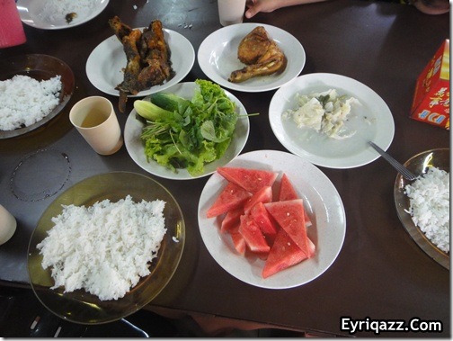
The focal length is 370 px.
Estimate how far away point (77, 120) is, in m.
0.590
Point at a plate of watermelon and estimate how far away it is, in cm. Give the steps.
Location: (271, 219)
Endpoints: (203, 192), (341, 246)
Apparent size = √((341 - 203)² + (246 - 192)²) = 148 px
Real size ≈ 21.4 cm
Depth = focal length · real size / apparent size = 370 · 21.4 / 148 = 53.5 cm
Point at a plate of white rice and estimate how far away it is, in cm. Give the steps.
Location: (105, 247)
Endpoints: (40, 301), (170, 193)
Apparent size = √((170 - 40)² + (301 - 193)²) = 169 px
Real size ≈ 23.9 cm
Depth = focal length · real size / apparent size = 370 · 23.9 / 169 = 52.3 cm
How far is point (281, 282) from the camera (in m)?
0.486
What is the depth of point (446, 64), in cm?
57.7
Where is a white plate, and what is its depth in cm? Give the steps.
Location: (313, 202)
Endpoints: (203, 238), (343, 208)
Apparent size = √((343 - 203)² + (238 - 208)²) = 143 px
Real size ≈ 20.8 cm
Depth = focal length · real size / apparent size = 370 · 20.8 / 143 = 53.8 cm
